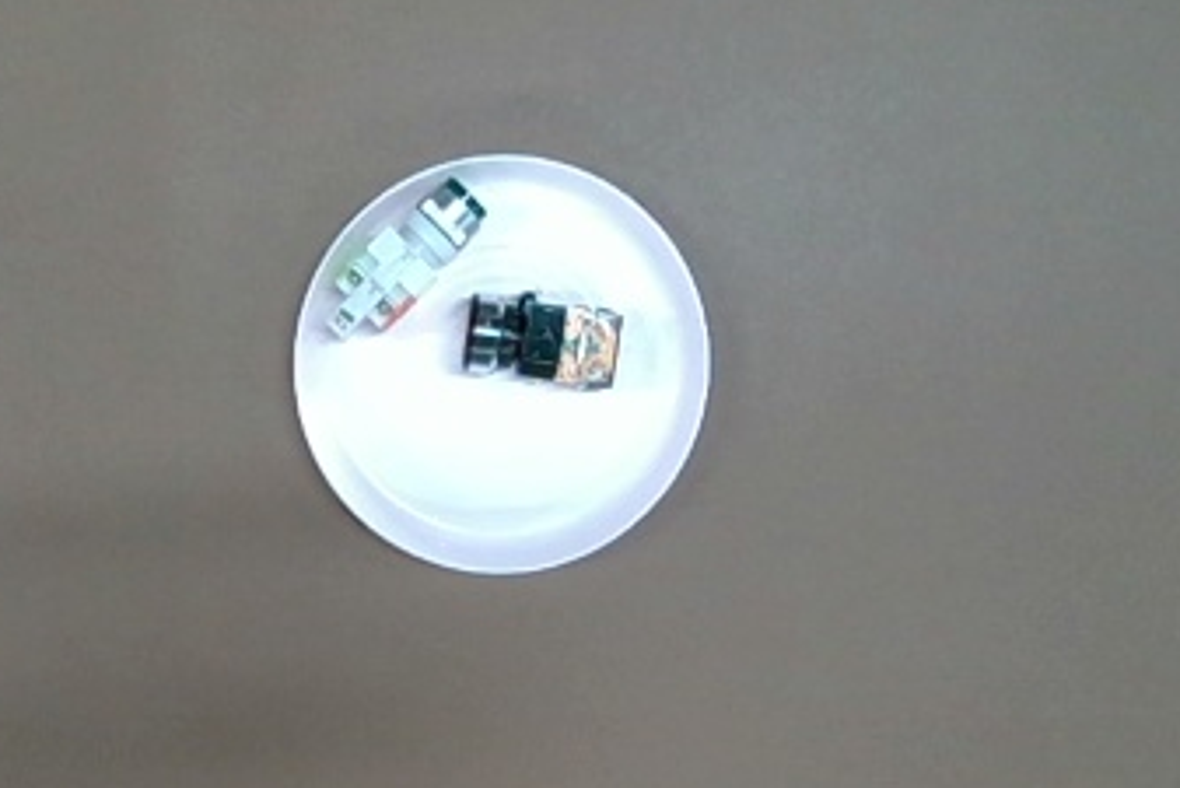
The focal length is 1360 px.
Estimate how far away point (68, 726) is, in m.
0.66
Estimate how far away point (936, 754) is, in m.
0.64
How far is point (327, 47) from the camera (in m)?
0.60
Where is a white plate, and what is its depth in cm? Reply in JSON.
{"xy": [484, 474], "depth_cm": 62.7}
